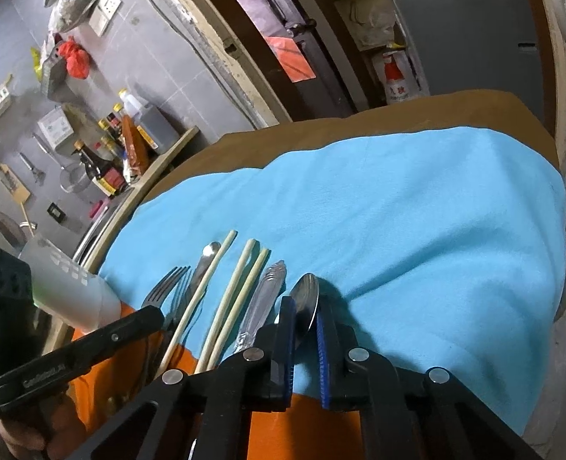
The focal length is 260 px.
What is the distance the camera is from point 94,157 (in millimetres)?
728

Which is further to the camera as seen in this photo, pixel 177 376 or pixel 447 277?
pixel 447 277

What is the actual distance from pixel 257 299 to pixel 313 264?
0.122 feet

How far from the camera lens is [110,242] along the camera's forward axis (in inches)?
20.69

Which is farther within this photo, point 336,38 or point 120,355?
point 336,38

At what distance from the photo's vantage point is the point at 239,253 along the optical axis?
0.168 meters

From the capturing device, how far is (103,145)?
77.1 centimetres

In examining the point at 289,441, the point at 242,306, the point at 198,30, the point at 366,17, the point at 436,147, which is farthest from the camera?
the point at 366,17

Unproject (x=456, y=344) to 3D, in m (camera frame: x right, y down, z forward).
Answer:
(0.065, 0.044, 0.076)

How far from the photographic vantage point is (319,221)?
0.141 meters

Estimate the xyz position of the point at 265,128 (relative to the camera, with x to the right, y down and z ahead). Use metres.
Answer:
(-0.021, -0.119, 0.293)

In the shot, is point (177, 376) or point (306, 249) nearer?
point (177, 376)

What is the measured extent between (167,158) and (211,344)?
0.638 metres

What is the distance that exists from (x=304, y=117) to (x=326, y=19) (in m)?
1.089

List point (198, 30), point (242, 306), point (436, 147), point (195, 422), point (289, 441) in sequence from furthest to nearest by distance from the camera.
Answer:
point (198, 30), point (242, 306), point (436, 147), point (289, 441), point (195, 422)

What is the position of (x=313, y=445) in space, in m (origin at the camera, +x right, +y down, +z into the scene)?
(0.011, 0.090, 0.081)

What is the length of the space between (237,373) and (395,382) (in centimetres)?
4.7

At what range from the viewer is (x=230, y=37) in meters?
0.483

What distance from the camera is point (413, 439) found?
0.040 metres

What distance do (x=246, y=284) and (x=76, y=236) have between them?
3.592ft

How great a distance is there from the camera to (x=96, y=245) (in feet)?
1.831

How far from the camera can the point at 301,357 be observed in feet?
0.359

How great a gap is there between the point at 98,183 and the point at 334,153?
0.965m
